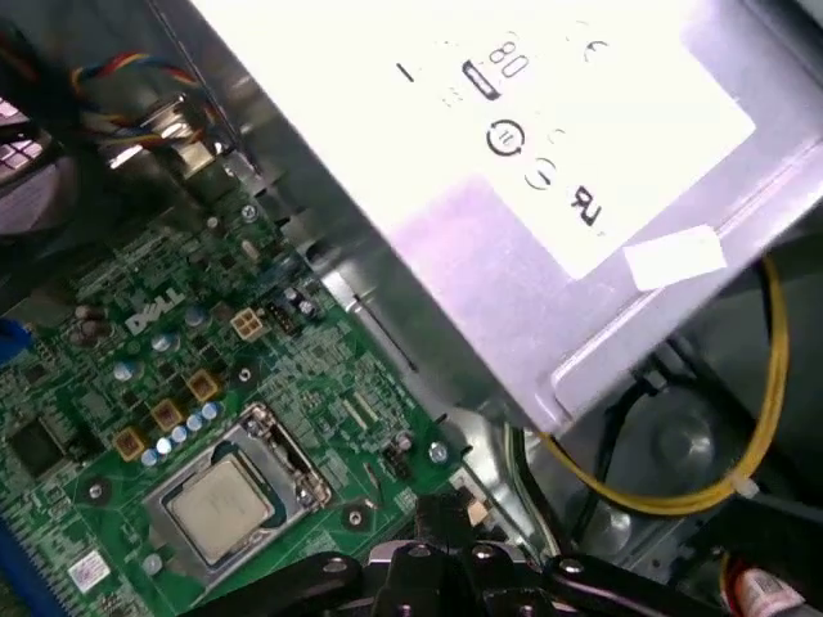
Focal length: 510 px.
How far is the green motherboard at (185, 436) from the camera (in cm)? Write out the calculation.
Physical span ≈ 15.9 cm
Edge pixels: (31, 557), (346, 313)
Span in pixels = √((346 − 31)² + (557 − 313)²) = 398 px
Distance from the camera = focal length × physical span ÷ span in pixels = 510 × 15.9 ÷ 398 = 20.4 cm
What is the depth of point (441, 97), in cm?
8.4
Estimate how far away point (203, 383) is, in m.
0.208
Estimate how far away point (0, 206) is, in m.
0.155
